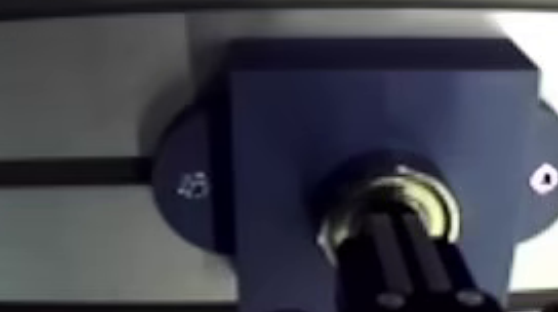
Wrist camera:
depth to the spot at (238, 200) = 19.3 cm.
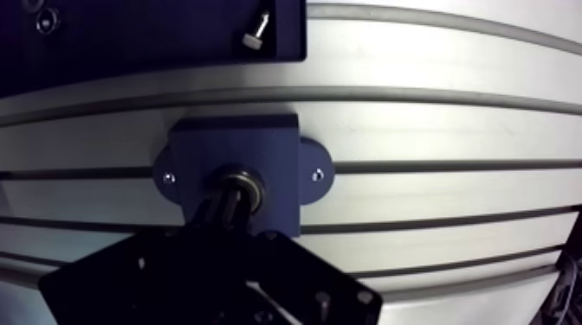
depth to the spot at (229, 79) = 19.0 cm.
